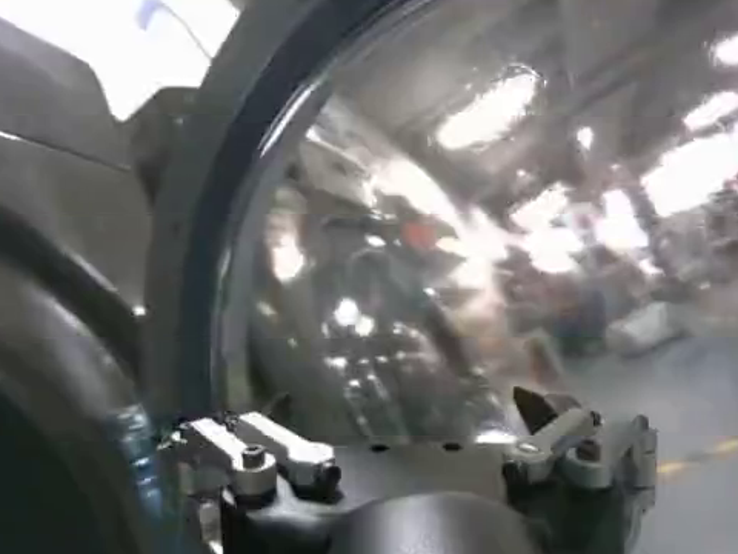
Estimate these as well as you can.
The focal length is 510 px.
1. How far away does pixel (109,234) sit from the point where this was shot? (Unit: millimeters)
Estimated at 422 millimeters.
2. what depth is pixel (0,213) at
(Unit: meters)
The camera is 0.350 meters from pixel (0,213).
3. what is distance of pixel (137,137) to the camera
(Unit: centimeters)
It's roughly 60.5 centimeters from the lens.
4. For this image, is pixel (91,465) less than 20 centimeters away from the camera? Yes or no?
no
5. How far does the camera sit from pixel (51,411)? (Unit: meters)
The camera is 0.317 meters from pixel (51,411).
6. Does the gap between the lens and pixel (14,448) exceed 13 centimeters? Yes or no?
yes
